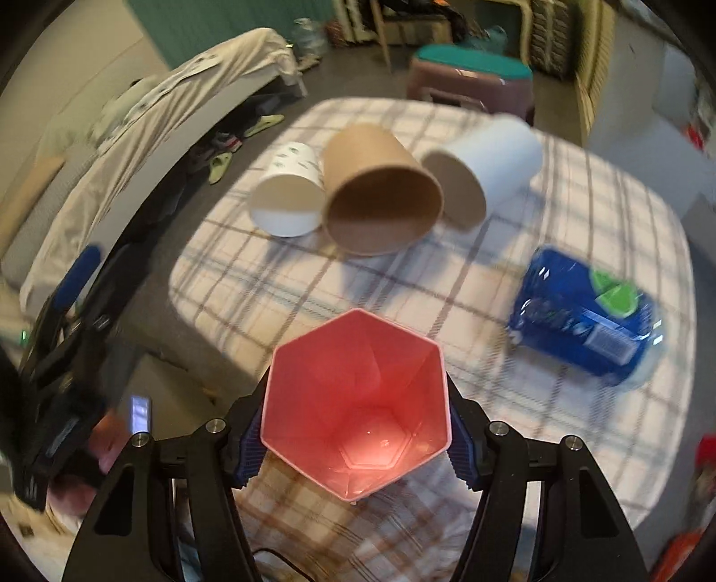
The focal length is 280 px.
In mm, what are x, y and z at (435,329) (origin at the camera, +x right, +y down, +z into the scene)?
(56, 21, 193)

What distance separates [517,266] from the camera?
0.196 meters

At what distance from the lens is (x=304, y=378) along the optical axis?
0.108 metres

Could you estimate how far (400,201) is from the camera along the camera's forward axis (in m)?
0.234

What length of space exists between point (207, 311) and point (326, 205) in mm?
167

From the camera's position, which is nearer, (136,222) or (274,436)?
(274,436)

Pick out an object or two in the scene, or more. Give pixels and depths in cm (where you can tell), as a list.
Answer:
- blue wet-wipe packet [586,314]: 11.2 cm
- pink hexagonal cup [358,403]
- plaid-covered table [448,305]: 19.8 cm

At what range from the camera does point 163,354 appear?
1.921ft

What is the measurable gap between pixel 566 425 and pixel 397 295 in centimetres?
16.7

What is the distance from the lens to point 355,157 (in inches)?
6.59

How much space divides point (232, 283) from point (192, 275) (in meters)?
0.068

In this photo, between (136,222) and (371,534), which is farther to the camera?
(136,222)

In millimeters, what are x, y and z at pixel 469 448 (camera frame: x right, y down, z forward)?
(32, 43, 67)

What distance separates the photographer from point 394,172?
0.240m

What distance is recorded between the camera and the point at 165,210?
1248 mm

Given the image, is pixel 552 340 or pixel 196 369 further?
pixel 196 369

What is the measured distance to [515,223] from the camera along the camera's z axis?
21.1cm

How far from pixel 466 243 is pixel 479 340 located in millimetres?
82
